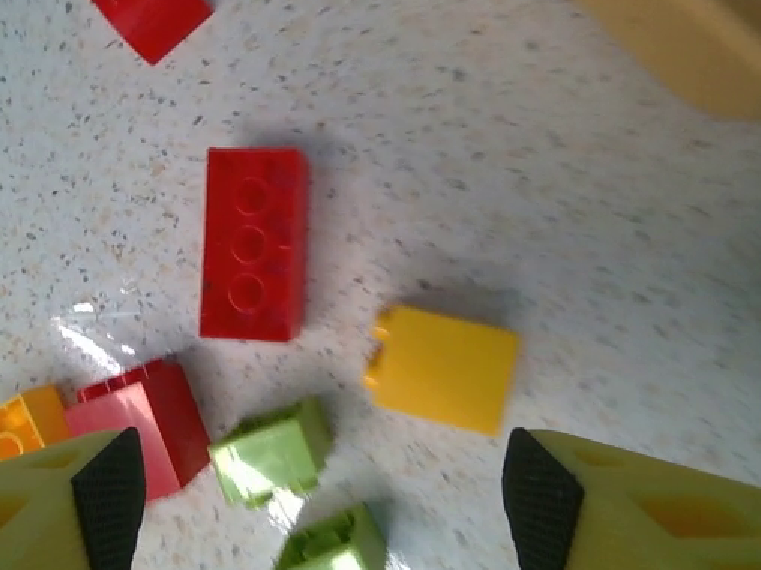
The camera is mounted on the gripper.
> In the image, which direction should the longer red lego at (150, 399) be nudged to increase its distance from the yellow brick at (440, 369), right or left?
left
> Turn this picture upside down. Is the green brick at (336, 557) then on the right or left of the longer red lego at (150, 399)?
left
